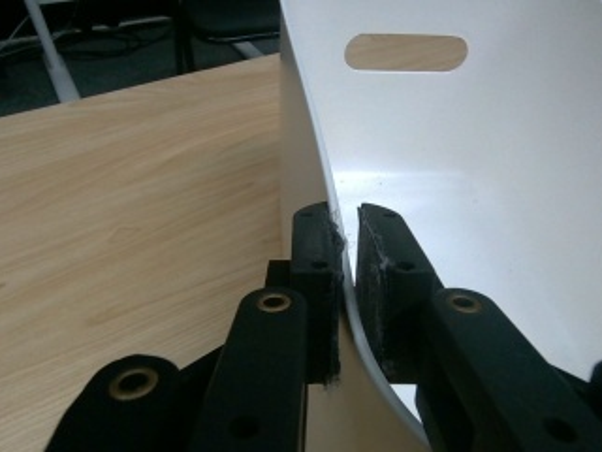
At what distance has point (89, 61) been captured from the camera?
5.493 ft

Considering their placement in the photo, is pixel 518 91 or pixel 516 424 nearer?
pixel 516 424

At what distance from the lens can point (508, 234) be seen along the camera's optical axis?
0.283 meters

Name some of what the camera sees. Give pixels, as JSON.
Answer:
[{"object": "thin white wall", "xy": [348, 264]}]

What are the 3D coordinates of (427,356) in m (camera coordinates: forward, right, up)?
(0.072, 0.022, -0.023)

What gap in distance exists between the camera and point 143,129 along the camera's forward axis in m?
0.367

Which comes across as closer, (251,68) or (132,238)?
(132,238)

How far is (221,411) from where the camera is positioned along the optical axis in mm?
51

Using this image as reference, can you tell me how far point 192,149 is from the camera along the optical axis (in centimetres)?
34.9

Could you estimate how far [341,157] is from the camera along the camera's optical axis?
1.019ft

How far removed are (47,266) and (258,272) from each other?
0.438 ft

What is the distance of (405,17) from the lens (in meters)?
0.262

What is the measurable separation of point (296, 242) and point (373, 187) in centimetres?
23.0

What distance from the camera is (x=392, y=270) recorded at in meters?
0.076

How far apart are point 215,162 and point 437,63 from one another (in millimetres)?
316

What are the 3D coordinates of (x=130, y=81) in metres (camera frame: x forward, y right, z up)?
(1.581, -0.658, 0.556)

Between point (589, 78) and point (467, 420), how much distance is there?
0.819 ft

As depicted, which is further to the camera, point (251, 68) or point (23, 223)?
point (251, 68)
